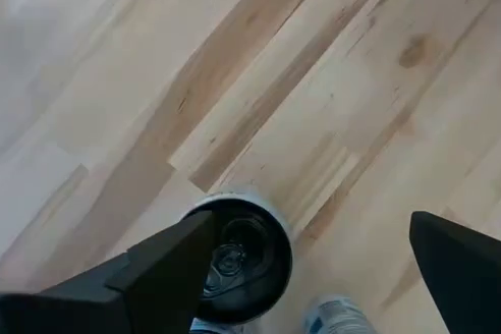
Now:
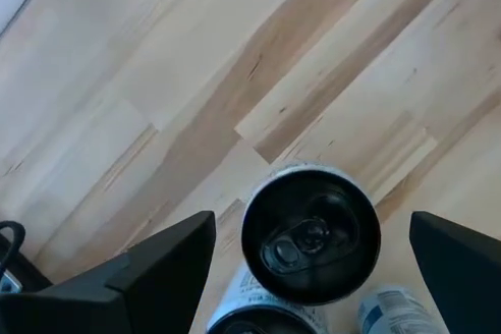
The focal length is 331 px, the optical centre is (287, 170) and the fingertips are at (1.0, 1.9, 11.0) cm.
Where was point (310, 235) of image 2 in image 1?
[229, 259]
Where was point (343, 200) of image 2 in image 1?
[257, 223]
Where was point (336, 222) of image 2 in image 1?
[251, 245]
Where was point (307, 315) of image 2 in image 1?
out of view
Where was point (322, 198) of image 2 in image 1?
[237, 223]
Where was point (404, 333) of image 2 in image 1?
out of view
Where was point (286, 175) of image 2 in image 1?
[204, 204]
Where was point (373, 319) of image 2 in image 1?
[315, 330]
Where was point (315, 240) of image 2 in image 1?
[233, 263]
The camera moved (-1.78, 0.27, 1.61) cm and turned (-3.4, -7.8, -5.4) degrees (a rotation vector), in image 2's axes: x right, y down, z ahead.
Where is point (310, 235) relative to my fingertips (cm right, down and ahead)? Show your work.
In image 1: (229, 259)
Lens distortion: small
Without the rotation = (229, 259) rotated by (3.4, 7.8, 5.4) degrees = (268, 233)
Parallax in x = 268 - 310 = -42 px
Pixels from centre = 268 - 287 = -19 px
Depth = (focal length * move right - pixels from centre * move ahead) / parallax = (331 * (-1.78) - (-19) * 1.61) / (-42) = (-589.18 - (-30.59)) / (-42) = -558.59 / (-42) = 13.3 cm
Right of the camera = (x - centre x) * depth / focal length = (310 - 287) * 13.3 / 331 = 0.9 cm
Down from the camera = (y - centre y) * depth / focal length = (235 - 170) * 13.3 / 331 = 2.6 cm
Offset = (right, down, depth) - fingertips = (0.9, 2.6, 13.3) - (1.0, 1.9, 11.0) = (-0.1, 0.7, 2.3) cm
Between the fingers? no
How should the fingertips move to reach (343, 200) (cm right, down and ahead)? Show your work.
In image 1: (257, 223)
Lens distortion: small
Without the rotation = (257, 223) rotated by (3.4, 7.8, 5.4) degrees = (298, 202)
Parallax in x = 298 - 343 = -45 px
Pixels from centre = 298 - 287 = 11 px
Depth = (focal length * move right - pixels from centre * move ahead) / parallax = (331 * (-1.78) - 11 * 1.61) / (-45) = (-589.18 - 17.71) / (-45) = -606.89 / (-45) = 13.5 cm
Right of the camera = (x - centre x) * depth / focal length = (343 - 287) * 13.5 / 331 = 2.3 cm
Down from the camera = (y - centre y) * depth / focal length = (200 - 170) * 13.5 / 331 = 1.2 cm
Offset = (right, down, depth) - fingertips = (2.3, 1.2, 13.5) - (1.0, 1.9, 11.0) = (1.3, -0.7, 2.5) cm
Between the fingers? no
